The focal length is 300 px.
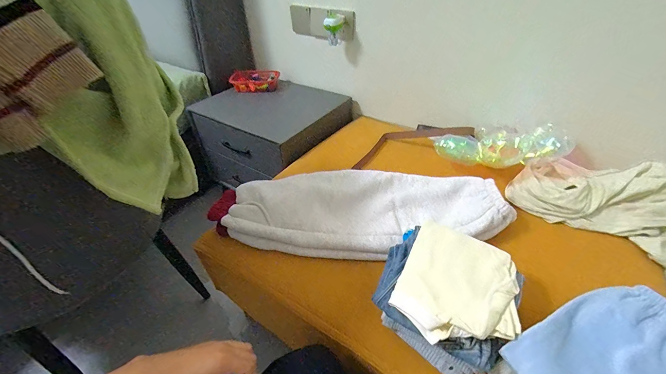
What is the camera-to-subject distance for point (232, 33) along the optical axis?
1.176m

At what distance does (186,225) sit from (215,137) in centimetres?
37.1

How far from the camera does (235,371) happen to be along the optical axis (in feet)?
1.206

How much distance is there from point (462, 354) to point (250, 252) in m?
0.425

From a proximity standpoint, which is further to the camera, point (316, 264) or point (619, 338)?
point (316, 264)

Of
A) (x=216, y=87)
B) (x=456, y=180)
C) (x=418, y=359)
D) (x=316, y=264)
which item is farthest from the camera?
(x=216, y=87)

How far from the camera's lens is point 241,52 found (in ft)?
4.161

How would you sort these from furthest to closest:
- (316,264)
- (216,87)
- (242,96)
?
(216,87) > (242,96) > (316,264)

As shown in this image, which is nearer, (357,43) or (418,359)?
(418,359)

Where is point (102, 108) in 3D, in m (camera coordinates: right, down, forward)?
(-0.353, -0.120, 0.454)

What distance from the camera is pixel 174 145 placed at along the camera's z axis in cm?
53.2

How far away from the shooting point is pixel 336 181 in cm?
70.0

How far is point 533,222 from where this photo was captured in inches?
25.46

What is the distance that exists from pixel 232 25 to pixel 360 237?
1013mm

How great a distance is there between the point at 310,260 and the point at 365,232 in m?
0.127

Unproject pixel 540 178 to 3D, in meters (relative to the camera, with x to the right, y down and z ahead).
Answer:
(0.467, -0.018, 0.667)

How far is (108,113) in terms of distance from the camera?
1.559ft

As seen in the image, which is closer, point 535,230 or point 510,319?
point 510,319

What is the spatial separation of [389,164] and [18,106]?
71.2 cm

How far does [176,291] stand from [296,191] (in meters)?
0.556

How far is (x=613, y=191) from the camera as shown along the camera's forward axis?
613mm

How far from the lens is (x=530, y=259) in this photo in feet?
1.894

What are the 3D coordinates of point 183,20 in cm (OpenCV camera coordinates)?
(-55.5, -62.0, 110.5)
